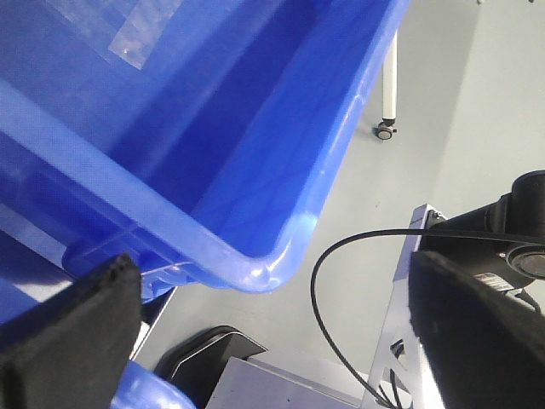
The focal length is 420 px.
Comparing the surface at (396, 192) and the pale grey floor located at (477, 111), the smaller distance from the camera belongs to the surface at (396, 192).
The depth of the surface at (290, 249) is twenty centimetres.
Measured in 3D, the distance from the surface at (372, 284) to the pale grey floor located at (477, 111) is one hundred twenty centimetres.
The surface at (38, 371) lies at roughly seven centimetres from the camera.
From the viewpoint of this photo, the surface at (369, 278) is one hundred forty-one centimetres away.
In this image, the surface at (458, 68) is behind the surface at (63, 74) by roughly one hundred eighty-two centimetres.
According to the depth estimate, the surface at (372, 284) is one hundred forty-one centimetres from the camera.
